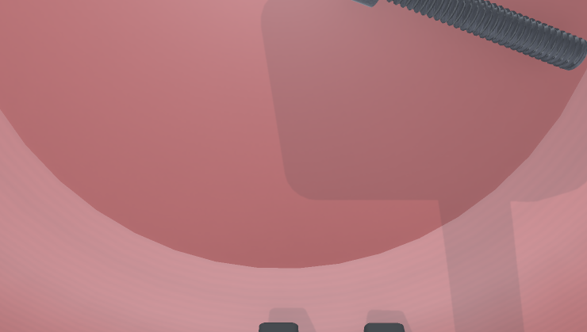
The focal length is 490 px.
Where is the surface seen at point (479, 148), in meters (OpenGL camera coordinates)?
(0.039, 0.004, -0.103)

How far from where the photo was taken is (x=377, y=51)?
91 millimetres

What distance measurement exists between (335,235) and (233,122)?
0.123ft

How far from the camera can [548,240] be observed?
0.11m

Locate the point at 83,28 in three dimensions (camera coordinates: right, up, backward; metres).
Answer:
(-0.038, 0.025, -0.088)

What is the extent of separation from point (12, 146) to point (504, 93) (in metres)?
0.10

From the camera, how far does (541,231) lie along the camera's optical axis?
108mm

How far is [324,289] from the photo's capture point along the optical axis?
121mm

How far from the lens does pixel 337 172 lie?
10.5 centimetres

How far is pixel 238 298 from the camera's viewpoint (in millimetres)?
120

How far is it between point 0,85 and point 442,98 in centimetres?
8.6

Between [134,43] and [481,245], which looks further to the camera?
[481,245]

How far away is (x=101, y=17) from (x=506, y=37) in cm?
7.1

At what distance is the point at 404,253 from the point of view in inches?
4.60

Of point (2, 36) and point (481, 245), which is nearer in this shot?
point (2, 36)

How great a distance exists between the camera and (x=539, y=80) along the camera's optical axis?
0.311ft
